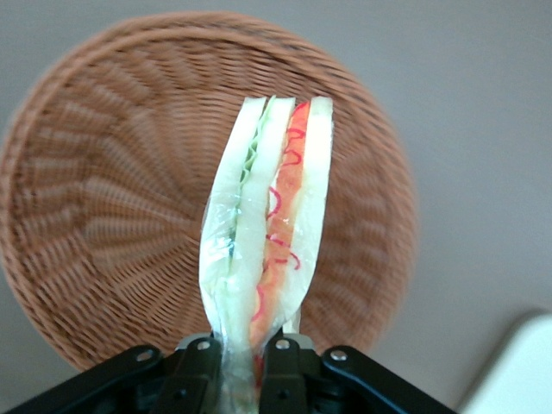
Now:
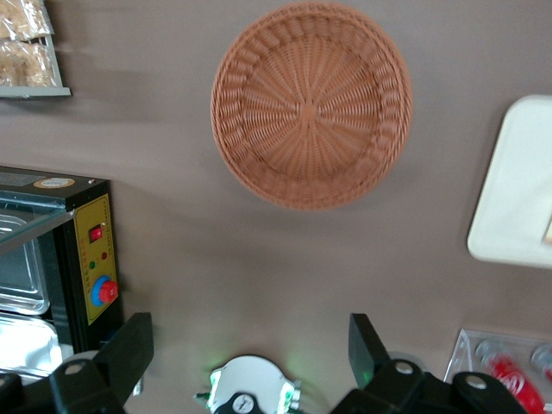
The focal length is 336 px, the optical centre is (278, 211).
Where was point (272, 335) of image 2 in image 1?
out of view
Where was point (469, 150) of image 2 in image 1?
[452, 361]
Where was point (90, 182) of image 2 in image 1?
out of view
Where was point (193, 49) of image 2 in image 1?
[19, 20]
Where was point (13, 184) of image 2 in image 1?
out of view
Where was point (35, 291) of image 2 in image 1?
out of view
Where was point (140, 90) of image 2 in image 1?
out of view
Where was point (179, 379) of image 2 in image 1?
out of view
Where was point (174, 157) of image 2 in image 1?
out of view
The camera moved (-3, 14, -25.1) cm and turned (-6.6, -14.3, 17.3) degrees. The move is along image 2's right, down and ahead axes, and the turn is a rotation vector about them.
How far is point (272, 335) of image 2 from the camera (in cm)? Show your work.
In image 1: out of view, so can't triangulate
Depth by eye ~ 70.2 cm
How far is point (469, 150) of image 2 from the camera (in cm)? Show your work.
In image 1: (452, 361)
Lens distortion: small
Without the rotation = (452, 361) rotated by (6.6, 14.3, -17.3) degrees = (606, 262)
Parallax in x = 606 - 469 = 137 px
Pixels from centre = 606 - 278 = 328 px
Depth = (focal length * move right - pixels from centre * move ahead) / parallax = (336 * (-3) - 328 * (-25.1)) / 137 = (-1008 - (-8232.8)) / 137 = 7224.8 / 137 = 52.7 cm
